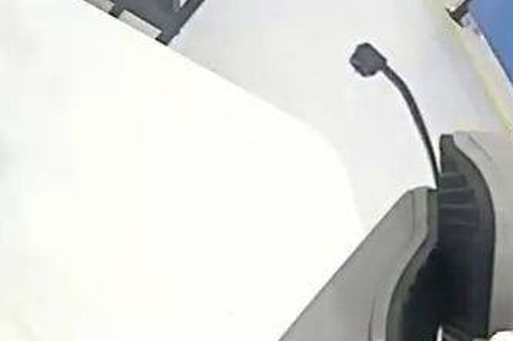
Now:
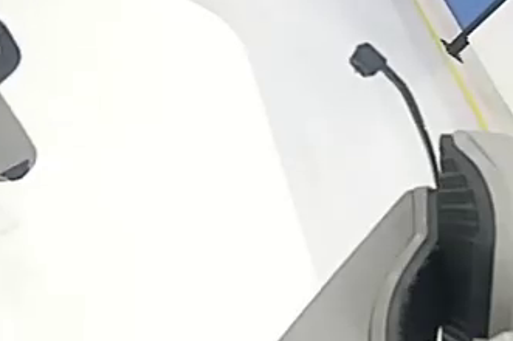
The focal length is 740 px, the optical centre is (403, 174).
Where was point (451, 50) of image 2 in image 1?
out of view
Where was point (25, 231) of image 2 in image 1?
out of view
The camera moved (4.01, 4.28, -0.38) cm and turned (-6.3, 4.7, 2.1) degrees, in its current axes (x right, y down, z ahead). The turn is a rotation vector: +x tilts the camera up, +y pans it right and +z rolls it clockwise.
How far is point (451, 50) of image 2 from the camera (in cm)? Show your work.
Same point in image 1: out of view, so can't triangulate
Estimated depth ~ 446.2 cm
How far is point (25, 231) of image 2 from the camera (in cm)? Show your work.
Same point in image 1: out of view, so can't triangulate
Estimated depth ~ 48.0 cm
